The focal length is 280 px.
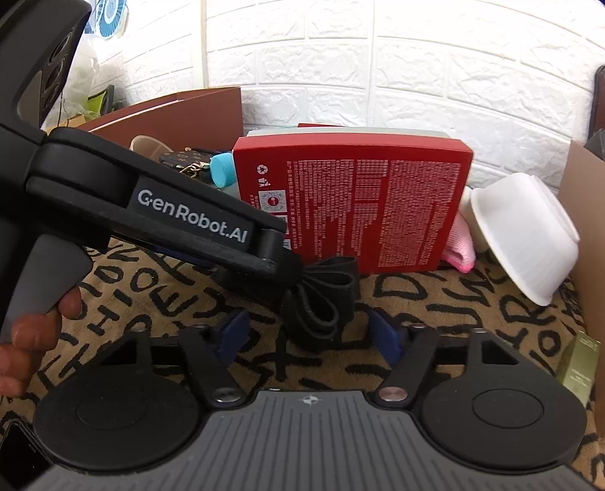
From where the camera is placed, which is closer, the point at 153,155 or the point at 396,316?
the point at 396,316

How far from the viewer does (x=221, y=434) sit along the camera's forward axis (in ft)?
0.141

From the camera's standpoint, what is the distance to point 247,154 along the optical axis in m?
0.136

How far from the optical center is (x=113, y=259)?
0.679 feet

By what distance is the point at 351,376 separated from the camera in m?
0.133

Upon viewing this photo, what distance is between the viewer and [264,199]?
6.05 inches

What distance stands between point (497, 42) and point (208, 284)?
1.361 feet

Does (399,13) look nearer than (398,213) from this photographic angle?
No

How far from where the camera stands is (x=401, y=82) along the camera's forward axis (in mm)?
319

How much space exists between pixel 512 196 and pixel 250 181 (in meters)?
0.171

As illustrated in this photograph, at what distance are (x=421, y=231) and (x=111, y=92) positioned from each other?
2.690 ft

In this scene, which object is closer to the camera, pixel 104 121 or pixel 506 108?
pixel 506 108

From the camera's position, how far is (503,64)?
23.6cm

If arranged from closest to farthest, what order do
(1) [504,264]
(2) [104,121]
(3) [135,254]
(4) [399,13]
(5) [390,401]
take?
(5) [390,401], (1) [504,264], (3) [135,254], (4) [399,13], (2) [104,121]

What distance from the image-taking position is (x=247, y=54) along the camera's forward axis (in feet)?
1.299

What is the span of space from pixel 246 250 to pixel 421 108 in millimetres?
344

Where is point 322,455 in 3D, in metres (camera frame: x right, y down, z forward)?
(0.002, 0.037, 0.039)

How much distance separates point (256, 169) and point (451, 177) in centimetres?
11.0

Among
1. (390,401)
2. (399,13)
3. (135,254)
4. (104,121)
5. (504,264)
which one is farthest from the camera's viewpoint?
(104,121)

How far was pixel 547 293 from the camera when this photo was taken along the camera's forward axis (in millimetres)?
147

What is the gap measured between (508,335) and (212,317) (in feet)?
0.626

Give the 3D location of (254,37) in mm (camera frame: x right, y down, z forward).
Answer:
(-94, -344, 372)

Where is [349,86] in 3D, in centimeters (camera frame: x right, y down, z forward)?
(5.5, -22.5, 35.6)
